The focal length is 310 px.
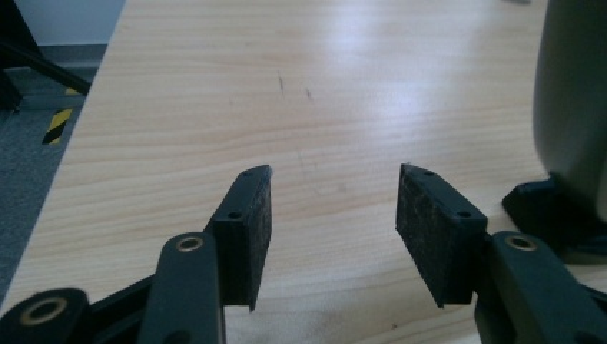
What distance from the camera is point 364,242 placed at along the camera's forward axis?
16.7 cm

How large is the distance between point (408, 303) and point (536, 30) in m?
0.423

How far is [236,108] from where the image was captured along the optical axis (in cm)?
23.8

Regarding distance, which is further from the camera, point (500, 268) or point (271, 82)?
point (271, 82)

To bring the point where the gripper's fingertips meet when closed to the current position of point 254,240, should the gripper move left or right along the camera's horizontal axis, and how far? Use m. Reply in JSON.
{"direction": "left", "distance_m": 0.022}

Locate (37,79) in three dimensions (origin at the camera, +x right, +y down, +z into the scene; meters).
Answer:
(-1.039, -0.360, 1.202)

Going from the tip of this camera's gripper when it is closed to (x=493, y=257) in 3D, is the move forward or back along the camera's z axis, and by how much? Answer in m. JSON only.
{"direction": "back", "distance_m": 0.048}

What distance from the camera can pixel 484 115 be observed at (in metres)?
0.257

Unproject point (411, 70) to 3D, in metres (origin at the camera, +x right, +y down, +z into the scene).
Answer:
(0.103, -0.097, 0.297)

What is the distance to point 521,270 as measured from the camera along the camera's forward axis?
58 mm

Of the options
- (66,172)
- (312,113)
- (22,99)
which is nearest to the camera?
(66,172)

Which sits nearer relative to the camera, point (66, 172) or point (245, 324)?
point (245, 324)

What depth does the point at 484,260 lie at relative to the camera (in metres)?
0.070

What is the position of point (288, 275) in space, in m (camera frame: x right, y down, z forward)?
(-0.008, 0.051, 0.152)

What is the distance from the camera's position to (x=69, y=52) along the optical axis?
1.256 metres

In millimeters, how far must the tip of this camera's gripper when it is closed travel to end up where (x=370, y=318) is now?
68

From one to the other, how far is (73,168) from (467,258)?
0.213 metres

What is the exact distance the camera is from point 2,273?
0.723 metres

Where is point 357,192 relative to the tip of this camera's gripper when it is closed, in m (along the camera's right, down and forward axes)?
(0.023, 0.005, 0.077)

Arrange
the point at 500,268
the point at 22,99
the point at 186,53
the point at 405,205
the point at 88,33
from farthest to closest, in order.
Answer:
the point at 88,33 > the point at 22,99 > the point at 186,53 > the point at 405,205 > the point at 500,268

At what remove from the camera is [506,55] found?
1.110ft

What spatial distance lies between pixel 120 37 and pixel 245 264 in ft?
1.033

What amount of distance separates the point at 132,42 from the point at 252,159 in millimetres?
196

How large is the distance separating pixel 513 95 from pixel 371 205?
0.201m

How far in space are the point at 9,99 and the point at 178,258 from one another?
143.1cm

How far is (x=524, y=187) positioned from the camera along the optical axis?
0.598 feet

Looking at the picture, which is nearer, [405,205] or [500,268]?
[500,268]
